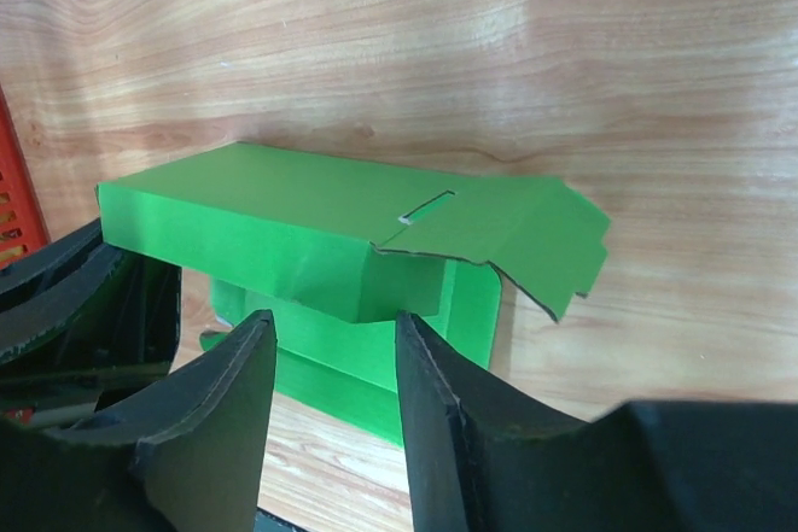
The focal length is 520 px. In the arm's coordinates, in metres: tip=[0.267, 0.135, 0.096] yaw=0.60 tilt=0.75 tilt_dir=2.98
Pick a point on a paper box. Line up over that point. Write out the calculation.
Paper box: pixel (335, 240)
Where the gripper would land: (322, 318)
Error right in the image ≈ 0.003 m
Error up in the image ≈ 0.024 m
Image right, in the arm's axes = (cos(yaw), sin(yaw)) = (cos(0.60), sin(0.60)) = (0.825, 0.565)
Image up, in the arm's axes = (-sin(yaw), cos(yaw)) = (-0.565, 0.825)
Move = error right * image right + error up * image up = 0.003 * (0.825, 0.565) + 0.024 * (-0.565, 0.825) = (-0.011, 0.021) m
Target = tip + move = (0.267, 0.135) + (-0.011, 0.021) = (0.256, 0.156) m
Length of the move = sqrt((-0.011)^2 + 0.021^2) = 0.024 m
Lined up before the move (within 0.02 m)? 0.024 >= 0.02, so no
